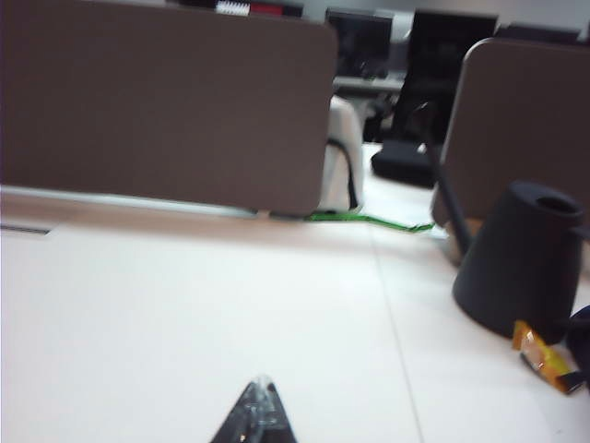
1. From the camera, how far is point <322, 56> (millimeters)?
644 mm.
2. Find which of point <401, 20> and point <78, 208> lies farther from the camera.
Point <401, 20>.
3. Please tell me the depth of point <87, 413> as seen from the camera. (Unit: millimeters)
370 mm.
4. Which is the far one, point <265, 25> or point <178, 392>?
Point <265, 25>.
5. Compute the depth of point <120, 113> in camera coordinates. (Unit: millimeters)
692 mm.
